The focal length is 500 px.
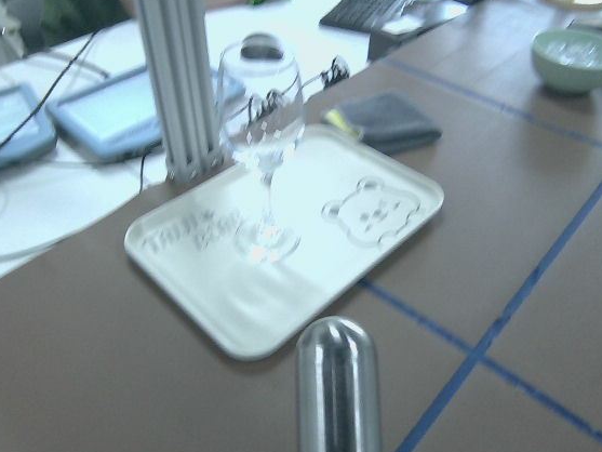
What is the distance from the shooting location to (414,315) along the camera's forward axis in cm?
46.9

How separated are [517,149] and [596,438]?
0.40 m

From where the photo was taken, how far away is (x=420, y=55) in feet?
2.85

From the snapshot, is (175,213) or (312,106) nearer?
(175,213)

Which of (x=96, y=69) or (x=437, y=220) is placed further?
(x=96, y=69)

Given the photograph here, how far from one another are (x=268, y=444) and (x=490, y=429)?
0.17m

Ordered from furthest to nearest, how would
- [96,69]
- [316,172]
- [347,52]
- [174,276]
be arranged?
[347,52] > [96,69] > [316,172] > [174,276]

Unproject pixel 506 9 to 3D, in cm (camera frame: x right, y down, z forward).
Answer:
(41.5, -43.9, 102.2)

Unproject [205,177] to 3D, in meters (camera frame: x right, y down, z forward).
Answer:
(-0.116, -0.059, 0.618)

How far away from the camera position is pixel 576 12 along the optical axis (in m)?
1.01

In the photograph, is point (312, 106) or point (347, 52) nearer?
point (312, 106)

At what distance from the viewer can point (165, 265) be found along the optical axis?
514 millimetres

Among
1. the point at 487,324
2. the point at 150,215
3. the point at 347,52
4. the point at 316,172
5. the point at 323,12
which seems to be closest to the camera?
the point at 487,324

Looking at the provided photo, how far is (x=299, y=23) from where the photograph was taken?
1214mm

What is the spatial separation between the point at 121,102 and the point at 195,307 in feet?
1.71

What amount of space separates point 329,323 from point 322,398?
0.96 inches

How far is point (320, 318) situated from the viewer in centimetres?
46.7

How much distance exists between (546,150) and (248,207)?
40.4cm

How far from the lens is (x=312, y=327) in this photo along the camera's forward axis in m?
0.16

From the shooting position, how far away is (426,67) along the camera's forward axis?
840mm

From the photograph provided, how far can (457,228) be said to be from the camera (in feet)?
1.83

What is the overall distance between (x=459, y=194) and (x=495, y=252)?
0.10 meters

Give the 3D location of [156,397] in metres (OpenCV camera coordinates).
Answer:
(-0.119, 0.140, 0.410)
